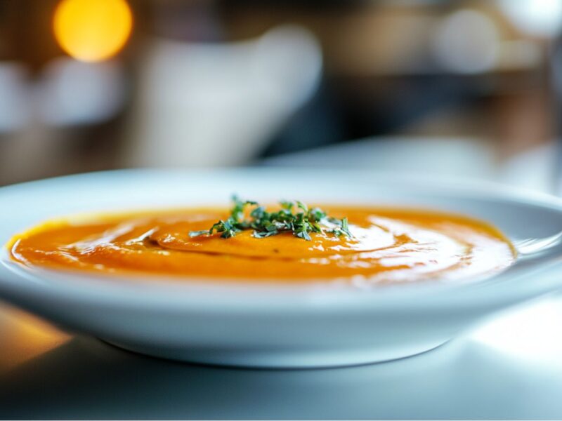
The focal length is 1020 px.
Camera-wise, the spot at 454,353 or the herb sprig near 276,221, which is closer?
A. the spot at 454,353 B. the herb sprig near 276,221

A. the spot at 454,353

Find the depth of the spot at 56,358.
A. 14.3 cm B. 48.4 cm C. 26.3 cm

C. 26.3 cm

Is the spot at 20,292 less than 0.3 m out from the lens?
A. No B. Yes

B. Yes

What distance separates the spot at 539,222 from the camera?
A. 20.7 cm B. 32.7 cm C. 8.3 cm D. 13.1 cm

B. 32.7 cm

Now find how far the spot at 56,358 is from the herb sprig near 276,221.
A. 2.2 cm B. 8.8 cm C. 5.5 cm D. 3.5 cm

B. 8.8 cm

